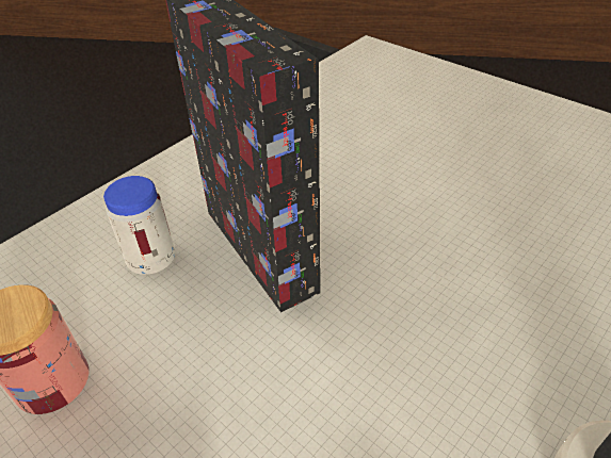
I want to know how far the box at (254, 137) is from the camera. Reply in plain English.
The box at (254, 137) sits 467 mm from the camera.
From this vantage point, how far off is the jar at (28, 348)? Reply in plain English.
The jar at (28, 348) is at a depth of 461 mm.
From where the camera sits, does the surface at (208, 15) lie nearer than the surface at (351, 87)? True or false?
true
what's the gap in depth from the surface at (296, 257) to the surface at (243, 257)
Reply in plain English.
Relative to the surface at (296, 257), the surface at (243, 257) is further back by 96 mm.
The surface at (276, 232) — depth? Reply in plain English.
From the viewpoint of this photo, the surface at (276, 232) is 524 mm away.
